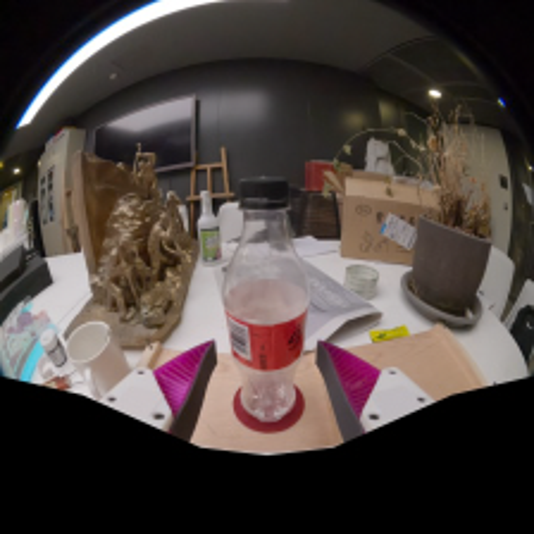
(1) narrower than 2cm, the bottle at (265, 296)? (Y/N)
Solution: N
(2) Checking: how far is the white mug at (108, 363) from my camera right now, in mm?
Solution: Approx. 178mm
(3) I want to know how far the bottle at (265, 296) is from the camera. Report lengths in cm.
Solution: Approx. 12.2cm
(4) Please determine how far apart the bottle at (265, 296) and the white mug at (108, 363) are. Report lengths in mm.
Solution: Approx. 232mm
